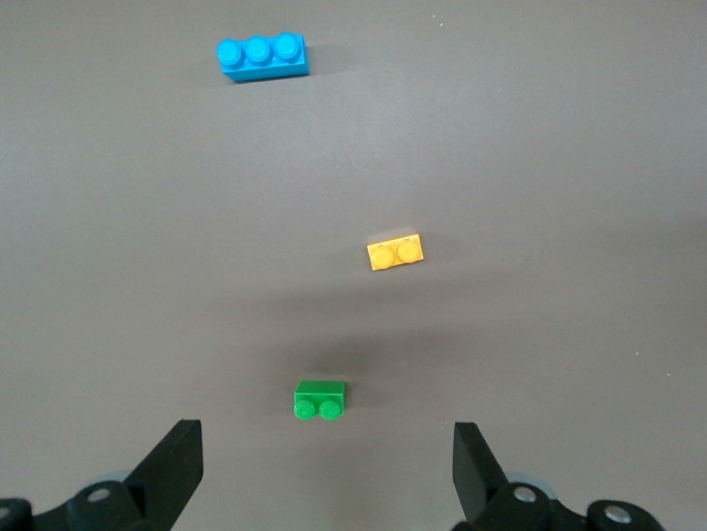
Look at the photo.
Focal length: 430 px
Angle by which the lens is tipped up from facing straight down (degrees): 10°
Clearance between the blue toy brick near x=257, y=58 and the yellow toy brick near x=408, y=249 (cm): 20.9 cm
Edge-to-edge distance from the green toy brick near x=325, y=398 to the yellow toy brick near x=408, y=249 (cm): 16.3 cm
